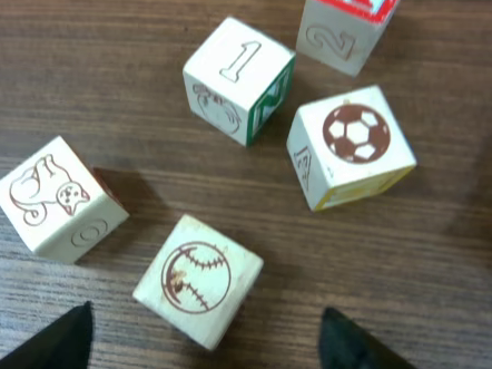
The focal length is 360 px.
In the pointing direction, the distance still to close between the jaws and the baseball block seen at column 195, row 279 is 17 millimetres.
